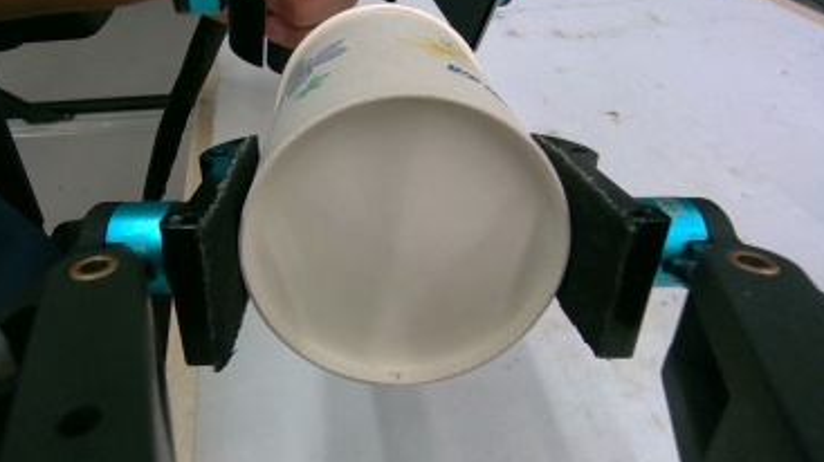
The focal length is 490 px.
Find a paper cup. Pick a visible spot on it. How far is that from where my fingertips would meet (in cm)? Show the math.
Where the fingertips would meet: at (393, 227), depth ≈ 11.2 cm
Paper cup: at (405, 234), depth ≈ 8.4 cm
Ahead = object depth − fingertip depth = 8.4 − 11.2 = -2.8 cm
Right of the fingertips ≈ 0.0 cm
Down from the fingertips ≈ 0.0 cm
Total distance = √(ahead² + right² + down²) = √((-2.8)² + 0.0² + 0.0²) = 2.8 cm
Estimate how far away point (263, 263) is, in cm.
8.6
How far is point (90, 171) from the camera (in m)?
1.214
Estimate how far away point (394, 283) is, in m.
0.088
